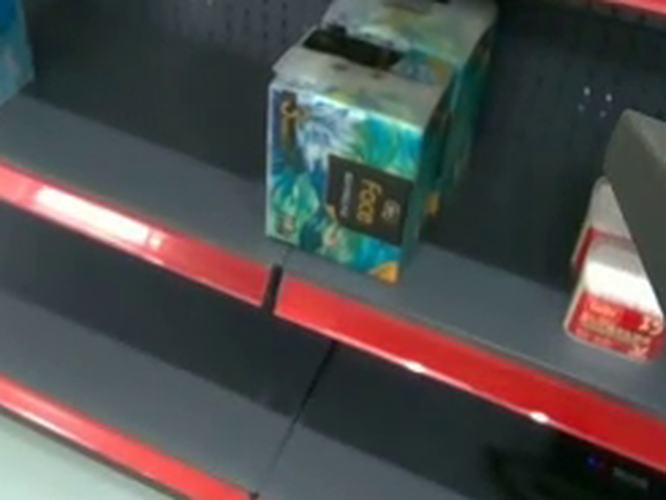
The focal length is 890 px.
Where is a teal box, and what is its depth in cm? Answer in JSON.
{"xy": [354, 118], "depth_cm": 69.4}
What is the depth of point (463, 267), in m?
0.807
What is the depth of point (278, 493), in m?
1.008
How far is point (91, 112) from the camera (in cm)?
96.0
